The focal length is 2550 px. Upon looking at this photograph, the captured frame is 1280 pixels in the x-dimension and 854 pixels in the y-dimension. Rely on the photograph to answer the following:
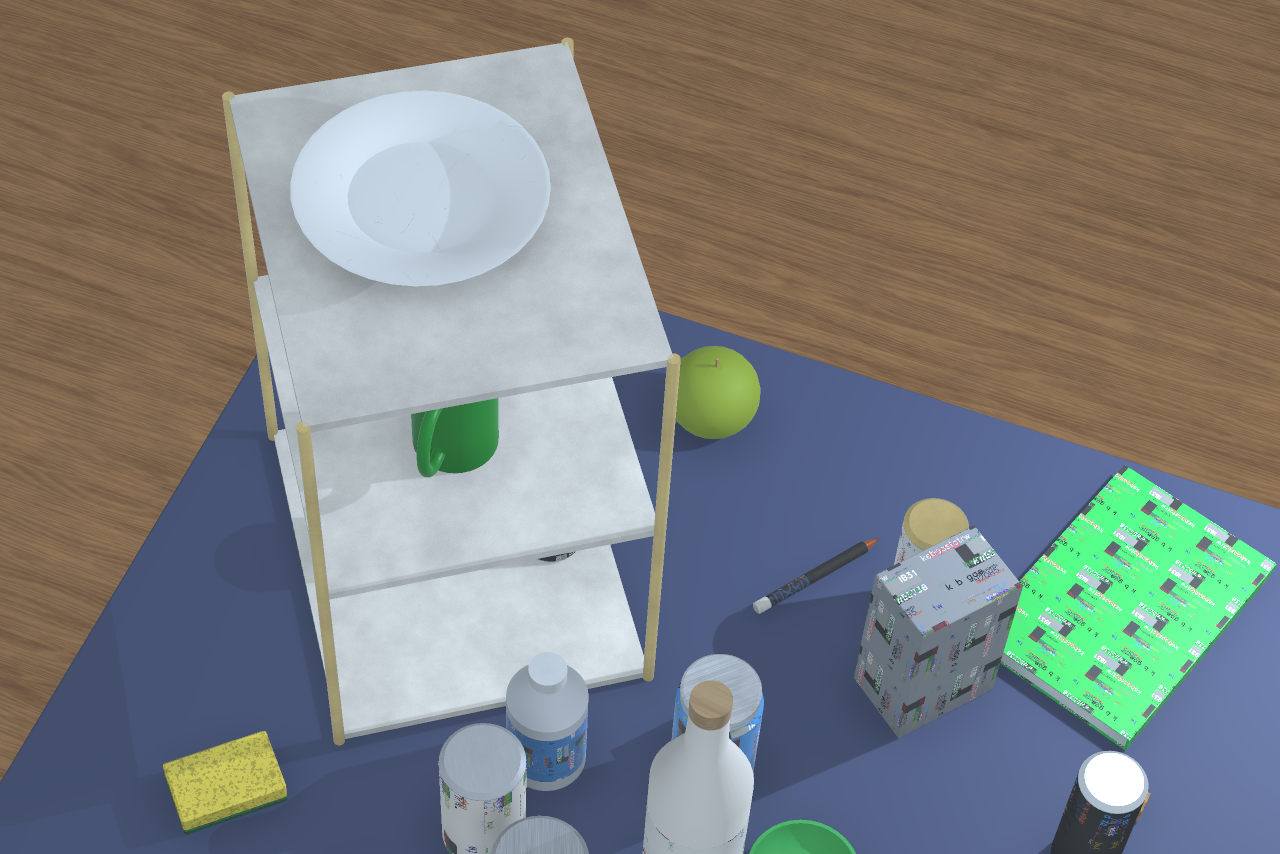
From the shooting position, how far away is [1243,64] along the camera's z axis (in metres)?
3.58

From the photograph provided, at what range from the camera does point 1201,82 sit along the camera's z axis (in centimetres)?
355.9

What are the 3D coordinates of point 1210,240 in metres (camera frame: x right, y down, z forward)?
(0.758, -0.248, 3.388)

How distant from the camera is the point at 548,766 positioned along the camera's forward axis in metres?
2.01

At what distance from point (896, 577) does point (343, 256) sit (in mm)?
512

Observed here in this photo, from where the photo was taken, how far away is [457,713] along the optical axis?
6.814 feet

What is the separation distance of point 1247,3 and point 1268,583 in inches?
66.07

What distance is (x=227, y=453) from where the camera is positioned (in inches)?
87.59

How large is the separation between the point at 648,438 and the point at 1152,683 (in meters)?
0.48

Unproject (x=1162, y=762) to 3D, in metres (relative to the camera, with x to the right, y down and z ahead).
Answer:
(0.426, 0.274, 2.080)

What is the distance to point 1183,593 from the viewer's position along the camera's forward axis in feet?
7.08

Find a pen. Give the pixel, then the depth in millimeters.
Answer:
(813, 576), 2161 millimeters

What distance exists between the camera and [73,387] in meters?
3.17

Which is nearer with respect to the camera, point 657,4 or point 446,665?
point 446,665

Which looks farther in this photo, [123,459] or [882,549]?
[123,459]

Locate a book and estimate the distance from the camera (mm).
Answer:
(1128,605), 2148 mm

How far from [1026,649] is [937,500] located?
6.29 inches

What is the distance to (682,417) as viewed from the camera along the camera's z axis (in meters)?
2.22
